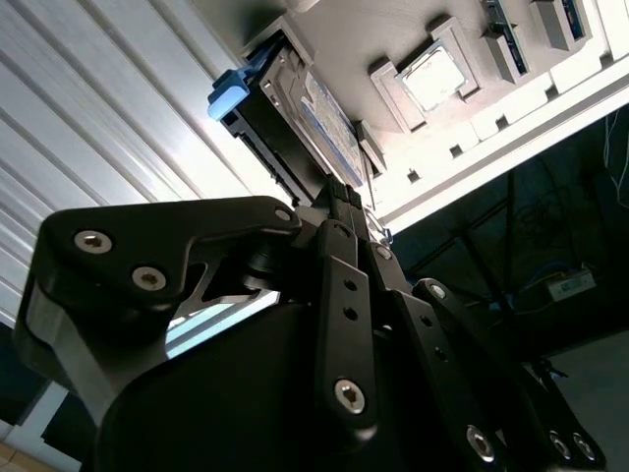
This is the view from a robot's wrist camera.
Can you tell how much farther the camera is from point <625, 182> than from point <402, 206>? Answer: 88.7 centimetres.
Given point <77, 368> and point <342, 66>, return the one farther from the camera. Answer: Point <342, 66>.
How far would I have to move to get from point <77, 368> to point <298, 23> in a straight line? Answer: 26.0 centimetres.
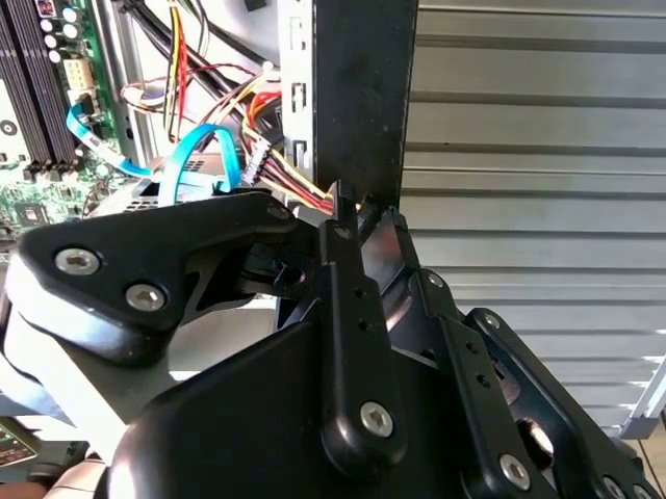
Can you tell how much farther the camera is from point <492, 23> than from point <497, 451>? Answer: 22.9 centimetres.
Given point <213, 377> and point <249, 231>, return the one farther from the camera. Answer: Point <249, 231>.
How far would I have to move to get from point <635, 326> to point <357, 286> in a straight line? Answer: 48.4 centimetres.
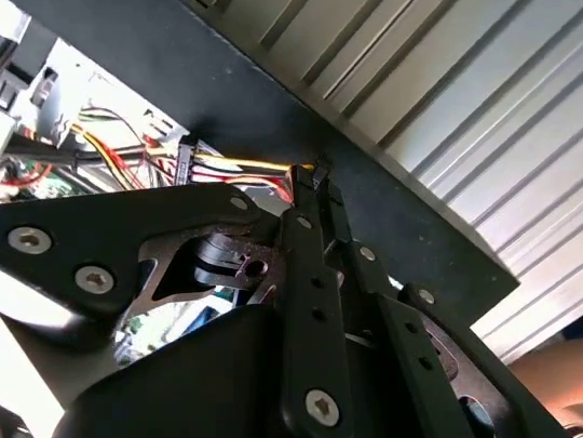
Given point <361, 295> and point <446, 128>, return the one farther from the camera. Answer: Point <446, 128>.
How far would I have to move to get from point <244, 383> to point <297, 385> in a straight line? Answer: 1.0 centimetres.
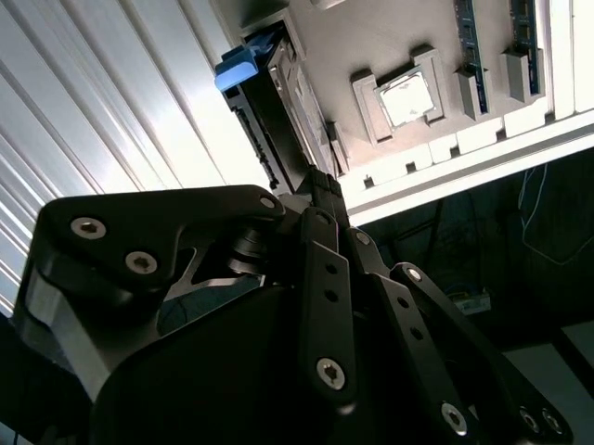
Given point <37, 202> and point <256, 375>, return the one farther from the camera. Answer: Point <37, 202>.
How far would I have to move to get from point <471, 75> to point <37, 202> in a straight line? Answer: 40.1 centimetres.
